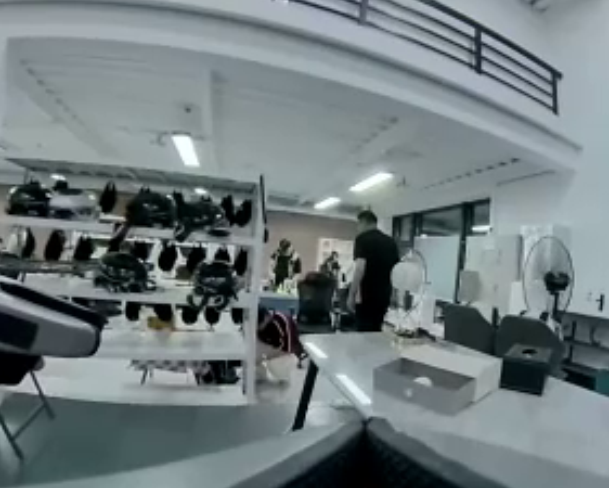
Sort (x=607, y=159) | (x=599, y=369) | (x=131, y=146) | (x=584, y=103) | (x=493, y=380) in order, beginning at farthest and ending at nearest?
(x=131, y=146) → (x=584, y=103) → (x=607, y=159) → (x=599, y=369) → (x=493, y=380)

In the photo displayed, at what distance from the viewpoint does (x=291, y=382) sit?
3.19 metres

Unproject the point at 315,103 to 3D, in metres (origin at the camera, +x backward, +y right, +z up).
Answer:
(-3.120, 0.076, 1.381)

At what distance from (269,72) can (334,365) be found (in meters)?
2.05

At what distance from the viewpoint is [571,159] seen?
2.82 m

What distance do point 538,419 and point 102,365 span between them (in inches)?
138.35

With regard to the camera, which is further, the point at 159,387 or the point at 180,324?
the point at 180,324

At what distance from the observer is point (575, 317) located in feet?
8.57

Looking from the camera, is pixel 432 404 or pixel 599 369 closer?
pixel 432 404

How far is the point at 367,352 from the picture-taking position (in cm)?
114.3

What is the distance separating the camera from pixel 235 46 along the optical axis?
6.852 ft

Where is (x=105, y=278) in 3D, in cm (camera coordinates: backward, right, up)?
(-205.4, -130.9, -21.0)

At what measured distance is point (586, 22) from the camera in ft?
8.69

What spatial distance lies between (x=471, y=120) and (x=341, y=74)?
1190 mm

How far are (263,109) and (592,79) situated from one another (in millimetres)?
3730

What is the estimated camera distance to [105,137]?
425.8 cm

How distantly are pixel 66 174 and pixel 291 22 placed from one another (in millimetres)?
2101

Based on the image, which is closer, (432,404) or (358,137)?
(432,404)

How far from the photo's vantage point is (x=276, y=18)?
2061 millimetres

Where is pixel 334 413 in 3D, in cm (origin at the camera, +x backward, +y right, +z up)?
(-218.0, 18.8, -120.9)

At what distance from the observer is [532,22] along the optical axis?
312.0 centimetres

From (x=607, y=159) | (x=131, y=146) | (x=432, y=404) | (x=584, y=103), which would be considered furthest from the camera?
(x=131, y=146)

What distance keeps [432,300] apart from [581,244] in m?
2.56
